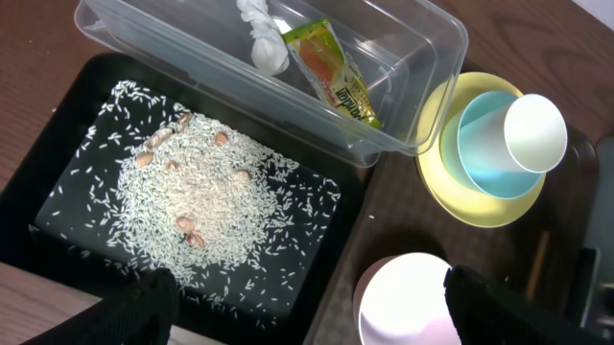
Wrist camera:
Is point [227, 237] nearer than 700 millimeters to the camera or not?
Yes
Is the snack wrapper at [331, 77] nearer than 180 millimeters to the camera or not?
No
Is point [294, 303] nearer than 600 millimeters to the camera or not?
Yes
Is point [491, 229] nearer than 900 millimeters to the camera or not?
Yes
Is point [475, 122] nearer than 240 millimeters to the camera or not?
No
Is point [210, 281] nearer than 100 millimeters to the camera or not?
No
